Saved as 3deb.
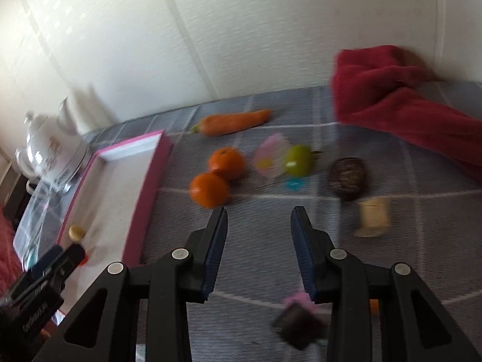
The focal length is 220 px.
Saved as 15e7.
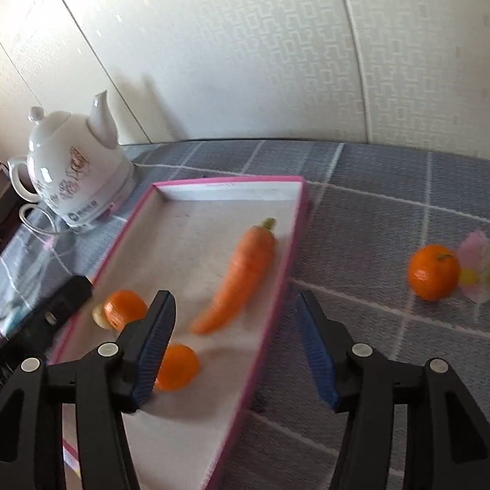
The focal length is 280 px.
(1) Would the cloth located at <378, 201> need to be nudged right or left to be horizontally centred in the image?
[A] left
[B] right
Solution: A
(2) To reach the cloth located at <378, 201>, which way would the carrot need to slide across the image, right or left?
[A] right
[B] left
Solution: A
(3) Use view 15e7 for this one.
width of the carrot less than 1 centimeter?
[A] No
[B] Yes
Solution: A
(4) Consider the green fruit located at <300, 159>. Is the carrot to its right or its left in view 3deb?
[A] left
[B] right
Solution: A
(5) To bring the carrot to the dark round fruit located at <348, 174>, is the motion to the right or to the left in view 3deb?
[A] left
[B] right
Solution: B
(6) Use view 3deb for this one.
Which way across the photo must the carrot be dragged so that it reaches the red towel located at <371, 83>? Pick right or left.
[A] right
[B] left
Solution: A
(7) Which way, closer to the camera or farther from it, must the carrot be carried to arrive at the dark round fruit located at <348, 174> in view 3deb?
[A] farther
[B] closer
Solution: B
